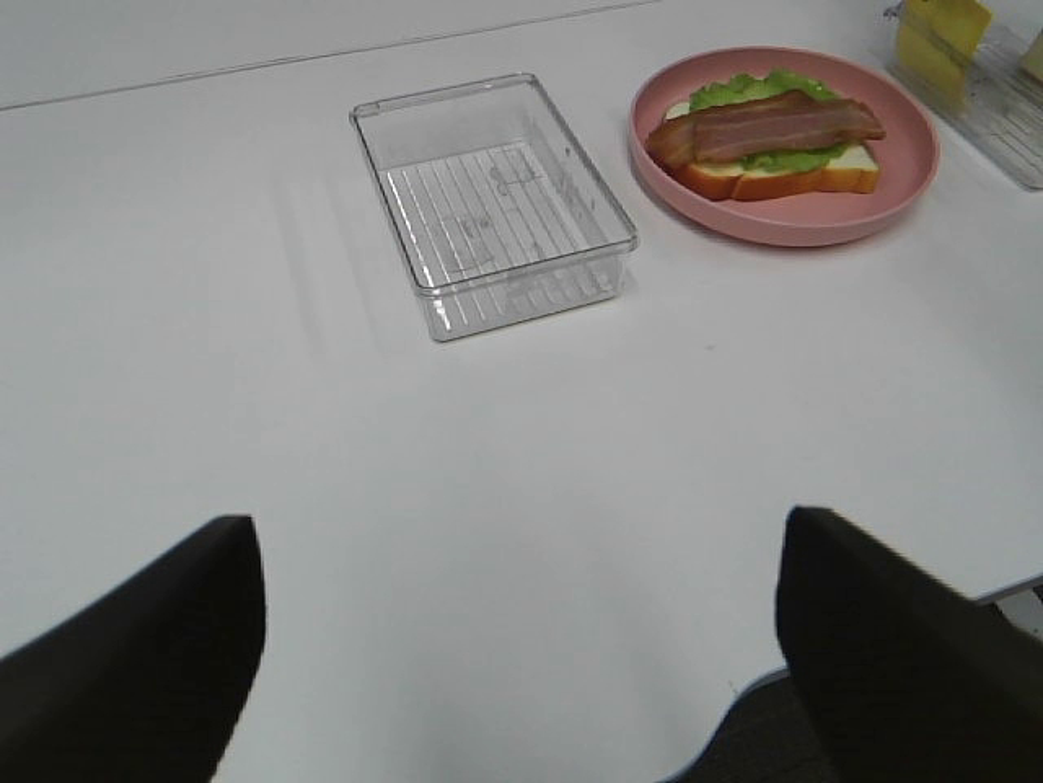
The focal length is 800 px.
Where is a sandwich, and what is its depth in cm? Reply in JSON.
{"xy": [773, 137], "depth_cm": 54.5}
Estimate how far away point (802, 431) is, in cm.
43.3
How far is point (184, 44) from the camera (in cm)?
68.9
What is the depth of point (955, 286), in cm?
50.5
